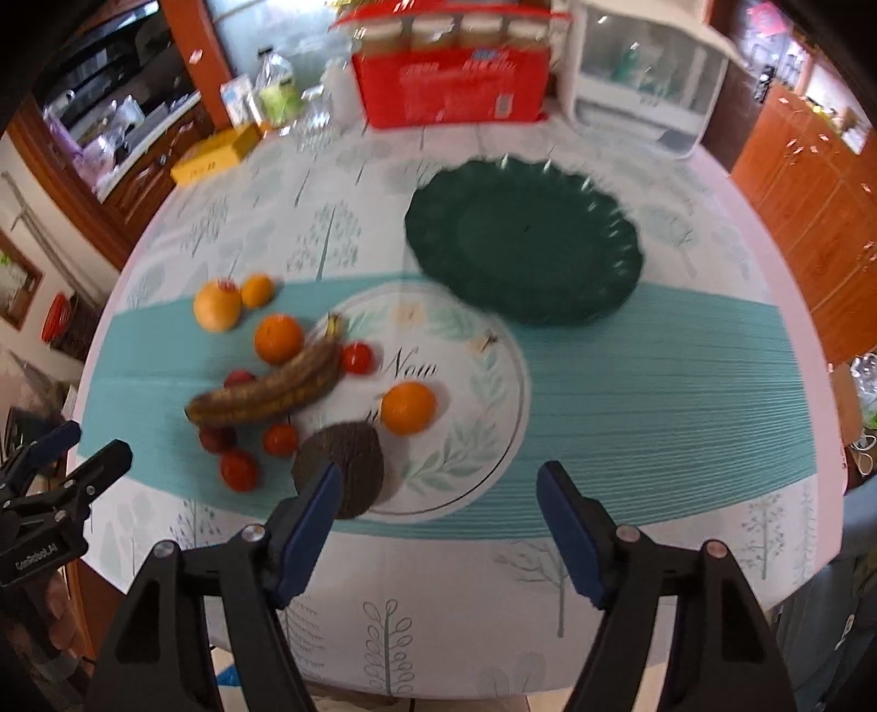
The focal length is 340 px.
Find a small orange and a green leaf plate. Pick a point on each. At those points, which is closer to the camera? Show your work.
Small orange: at (409, 404), depth ≈ 22.4 cm
Green leaf plate: at (528, 243), depth ≈ 30.6 cm
Compare the depths: 22.4 < 30.6
Closer to the camera: small orange
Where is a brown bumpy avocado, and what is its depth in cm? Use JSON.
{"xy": [351, 446], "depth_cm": 20.5}
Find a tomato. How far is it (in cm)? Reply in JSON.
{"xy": [239, 468], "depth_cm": 22.2}
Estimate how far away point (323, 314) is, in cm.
29.7
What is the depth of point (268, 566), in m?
0.06
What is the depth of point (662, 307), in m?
0.28
